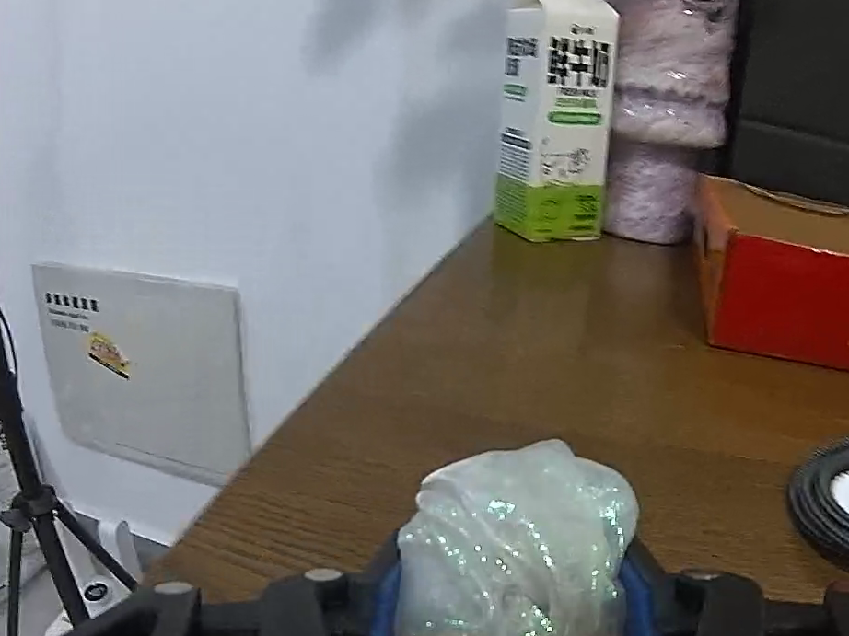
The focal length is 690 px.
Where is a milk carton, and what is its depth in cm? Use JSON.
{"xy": [562, 26], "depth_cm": 49.6}
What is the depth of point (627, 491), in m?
0.14
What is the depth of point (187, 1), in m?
0.69
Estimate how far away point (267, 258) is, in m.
0.82
